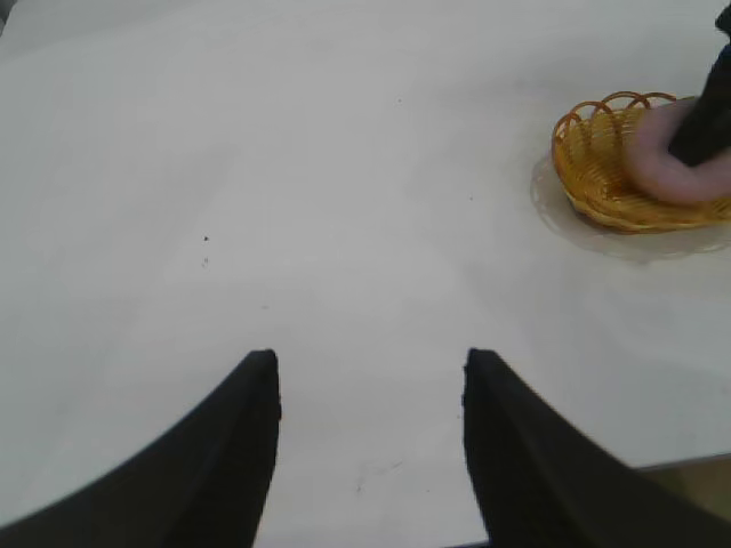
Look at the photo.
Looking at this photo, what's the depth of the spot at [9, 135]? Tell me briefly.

I'd say 0.474 m.

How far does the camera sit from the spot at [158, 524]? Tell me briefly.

0.064 m from the camera.

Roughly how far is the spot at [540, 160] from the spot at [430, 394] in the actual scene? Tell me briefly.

Roughly 0.215 m.

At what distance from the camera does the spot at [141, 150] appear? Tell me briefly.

It's about 0.464 m away.

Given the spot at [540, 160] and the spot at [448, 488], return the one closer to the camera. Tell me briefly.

The spot at [448, 488].

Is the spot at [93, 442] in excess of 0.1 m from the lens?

yes

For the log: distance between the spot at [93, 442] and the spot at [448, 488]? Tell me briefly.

Just about 0.198 m.

